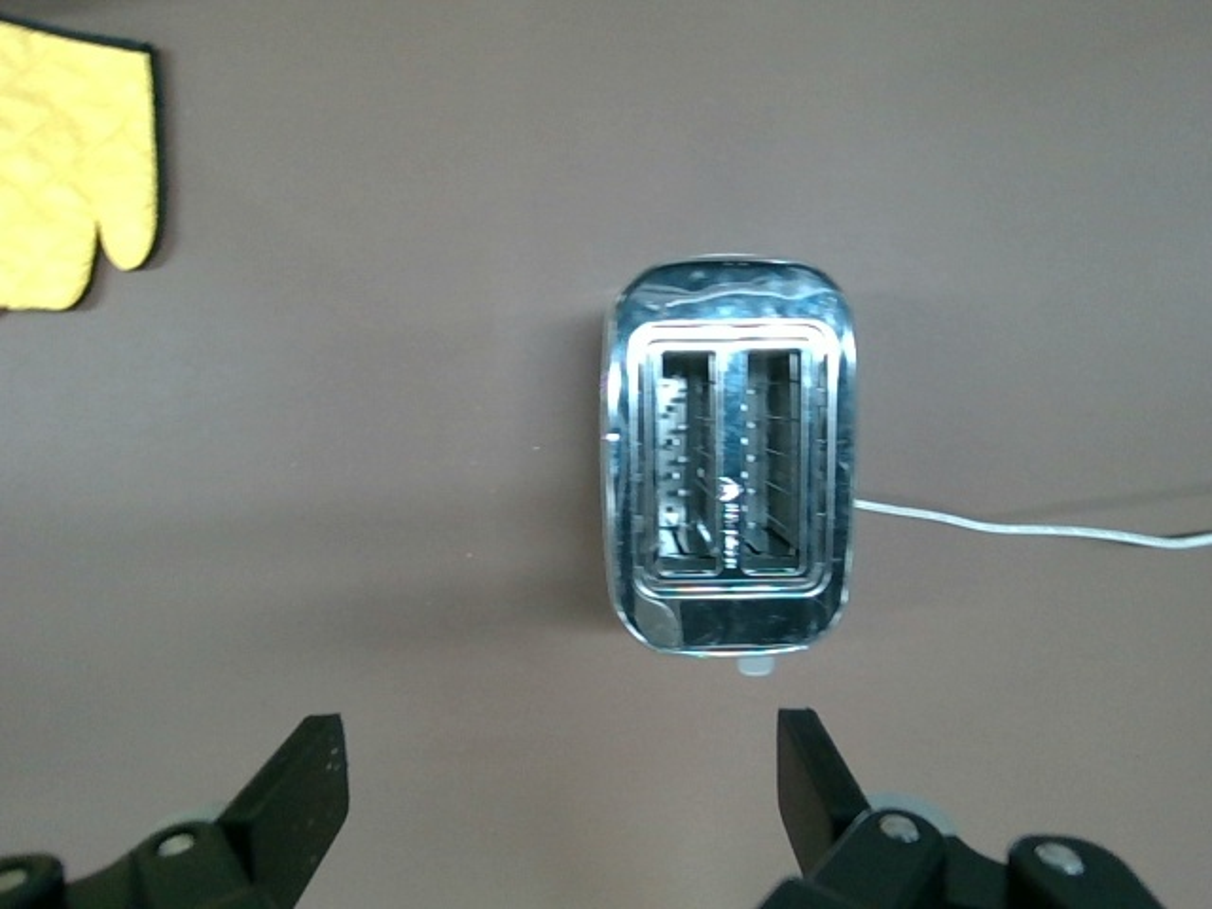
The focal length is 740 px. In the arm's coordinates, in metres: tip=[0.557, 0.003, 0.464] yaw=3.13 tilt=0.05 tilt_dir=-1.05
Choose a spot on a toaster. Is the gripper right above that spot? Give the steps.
Toaster: pixel (730, 455)
Where the gripper would land: (602, 520)
Error right in the image ≈ 0.080 m
Error up in the image ≈ 0.040 m
Image right, in the arm's axes = (cos(yaw), sin(yaw)) = (cos(3.13), sin(3.13)) = (-1.000, 0.012)
Image up, in the arm's axes = (-sin(yaw), cos(yaw)) = (-0.012, -1.000)
Move = error right × image right + error up × image up = 0.080 × (-1.000, 0.012) + 0.040 × (-0.012, -1.000) = (-0.080, -0.039) m
Target = tip + move = (0.557, 0.003) + (-0.080, -0.039) = (0.477, -0.036) m
Length of the move = √((-0.080)² + (-0.039)²) = 0.089 m
Lined up (within 0.02 m)? 0.089 ≥ 0.02, so no
